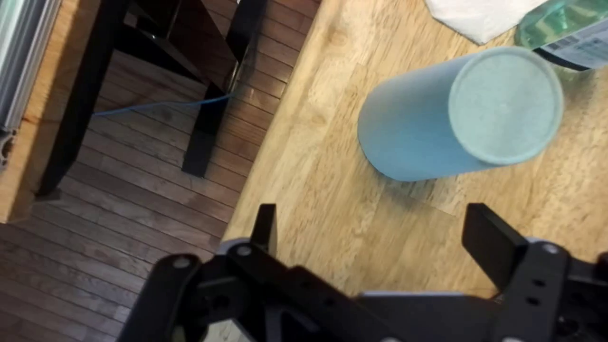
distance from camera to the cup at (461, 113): 15.4 centimeters
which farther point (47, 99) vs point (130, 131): Point (130, 131)
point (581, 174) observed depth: 29.1 centimeters
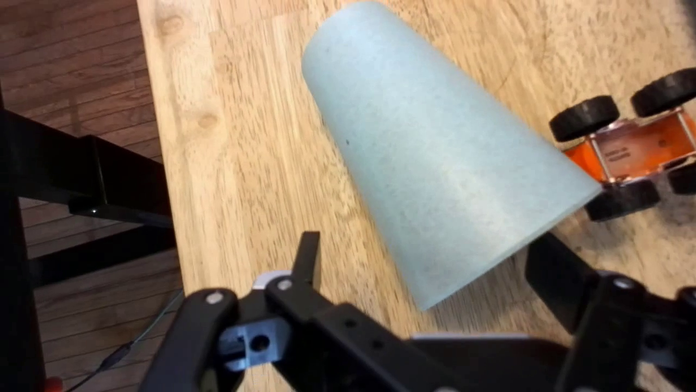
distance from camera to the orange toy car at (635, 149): 18.0 centimeters
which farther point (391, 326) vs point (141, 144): Point (141, 144)
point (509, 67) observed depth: 22.2 centimeters
